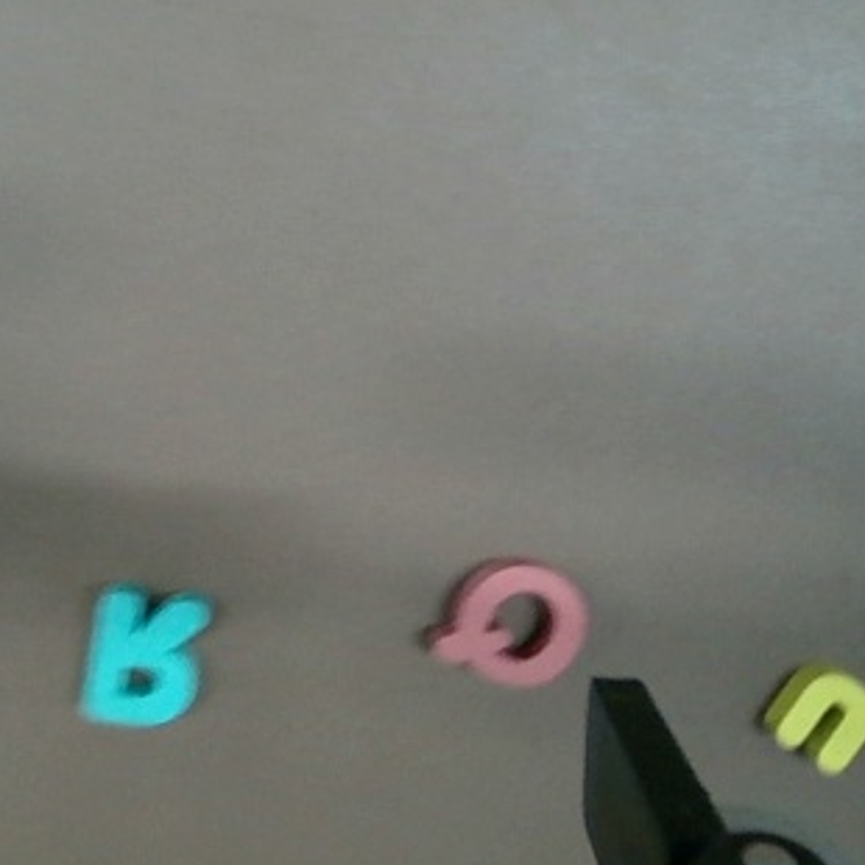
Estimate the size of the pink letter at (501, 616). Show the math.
Actual size: about 3.5 cm
Endpoints: (453, 595), (578, 650)
Apparent size = sqrt((578 - 453)^2 + (650 - 595)^2) = 137 px
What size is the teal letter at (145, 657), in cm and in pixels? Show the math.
Actual size: about 3.0 cm
Endpoints: (134, 725), (154, 610)
Apparent size = sqrt((154 - 134)^2 + (725 - 610)^2) = 117 px
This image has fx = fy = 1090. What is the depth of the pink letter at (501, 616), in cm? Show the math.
Depth = focal length * actual size / apparent size = 1090 * 3.5 / 137 = 27.8 cm
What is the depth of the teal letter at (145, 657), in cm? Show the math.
Depth = focal length * actual size / apparent size = 1090 * 3.0 / 117 = 27.9 cm
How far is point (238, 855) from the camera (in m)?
0.283
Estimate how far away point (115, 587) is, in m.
0.269
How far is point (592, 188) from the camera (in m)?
0.267
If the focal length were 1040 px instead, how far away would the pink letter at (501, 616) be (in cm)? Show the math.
Depth = focal length * actual size / apparent size = 1040 * 3.5 / 137 = 26.6 cm
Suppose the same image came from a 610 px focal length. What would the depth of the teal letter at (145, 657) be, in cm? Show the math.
Depth = focal length * actual size / apparent size = 610 * 3.0 / 117 = 15.6 cm
